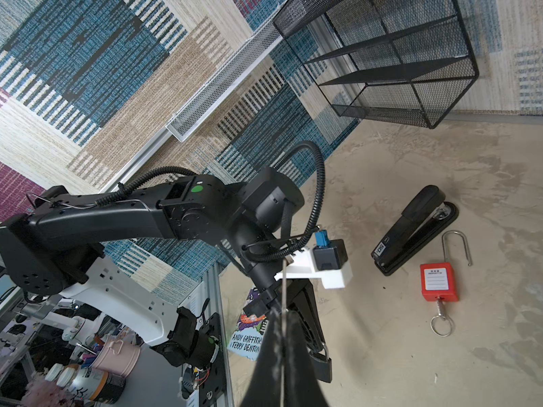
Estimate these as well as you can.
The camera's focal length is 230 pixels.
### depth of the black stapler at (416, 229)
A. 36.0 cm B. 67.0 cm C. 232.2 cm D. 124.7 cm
A. 36.0 cm

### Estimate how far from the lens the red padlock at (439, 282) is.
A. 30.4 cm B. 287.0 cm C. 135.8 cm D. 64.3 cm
A. 30.4 cm

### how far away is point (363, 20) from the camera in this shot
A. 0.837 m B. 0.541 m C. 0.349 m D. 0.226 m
B. 0.541 m

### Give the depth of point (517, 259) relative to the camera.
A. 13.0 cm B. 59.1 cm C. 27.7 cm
C. 27.7 cm

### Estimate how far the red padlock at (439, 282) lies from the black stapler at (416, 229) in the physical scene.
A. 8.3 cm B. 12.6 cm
A. 8.3 cm

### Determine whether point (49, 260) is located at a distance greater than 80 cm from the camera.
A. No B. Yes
A. No

